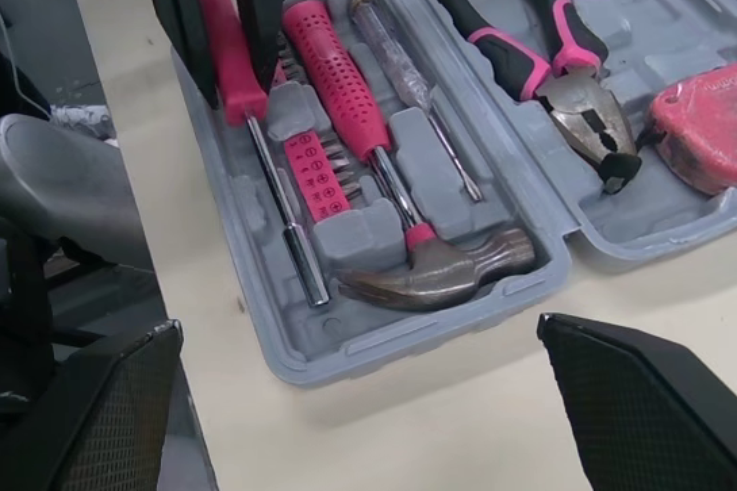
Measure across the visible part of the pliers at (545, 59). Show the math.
Actual span ≈ 4.6 cm
Opposite edges: (505, 90), (587, 28)
Span in the image = √((587 − 505)² + (90 − 28)²) = 103 px
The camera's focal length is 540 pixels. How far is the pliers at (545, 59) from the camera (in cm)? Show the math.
Distance from the camera = focal length × actual span ÷ span in the image = 540 × 4.6 ÷ 103 = 24.1 cm
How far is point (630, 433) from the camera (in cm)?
7.4
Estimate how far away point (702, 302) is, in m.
0.20
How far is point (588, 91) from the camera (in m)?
0.23
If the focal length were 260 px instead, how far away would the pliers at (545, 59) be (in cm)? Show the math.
Distance from the camera = focal length × actual span ÷ span in the image = 260 × 4.6 ÷ 103 = 11.6 cm
